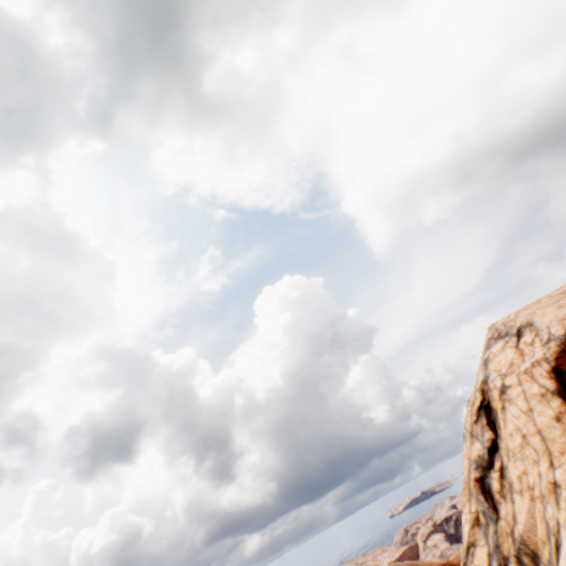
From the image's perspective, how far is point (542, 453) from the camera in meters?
12.6

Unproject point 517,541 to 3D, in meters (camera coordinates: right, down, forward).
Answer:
(6.59, 7.43, 13.06)

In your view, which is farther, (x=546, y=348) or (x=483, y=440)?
(x=483, y=440)

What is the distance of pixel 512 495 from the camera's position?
13.8 metres

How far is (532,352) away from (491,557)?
6.76 meters

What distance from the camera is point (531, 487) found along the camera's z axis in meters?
12.9

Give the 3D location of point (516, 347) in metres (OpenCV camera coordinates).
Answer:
(7.32, 2.07, 14.51)

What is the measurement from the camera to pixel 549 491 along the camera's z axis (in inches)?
468

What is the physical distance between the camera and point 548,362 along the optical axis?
1260cm

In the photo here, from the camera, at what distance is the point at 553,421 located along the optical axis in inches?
484

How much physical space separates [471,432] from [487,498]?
2.16m

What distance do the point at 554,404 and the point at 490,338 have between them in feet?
15.6

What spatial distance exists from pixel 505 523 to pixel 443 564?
10636 mm

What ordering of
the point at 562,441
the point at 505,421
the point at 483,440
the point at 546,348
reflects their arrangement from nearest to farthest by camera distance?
the point at 562,441 < the point at 546,348 < the point at 505,421 < the point at 483,440

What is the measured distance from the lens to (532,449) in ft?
42.3

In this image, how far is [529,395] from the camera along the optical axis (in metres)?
13.1

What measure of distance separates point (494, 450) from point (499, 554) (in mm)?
3013

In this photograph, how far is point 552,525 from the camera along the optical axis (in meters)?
11.8

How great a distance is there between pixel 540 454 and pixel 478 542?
4949mm

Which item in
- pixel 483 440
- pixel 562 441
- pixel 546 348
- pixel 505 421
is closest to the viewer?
pixel 562 441

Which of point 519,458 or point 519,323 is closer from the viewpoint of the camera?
point 519,458

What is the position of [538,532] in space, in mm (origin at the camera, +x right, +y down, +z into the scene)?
(6887, 6854, 12565)

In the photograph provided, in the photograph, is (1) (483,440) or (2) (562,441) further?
(1) (483,440)
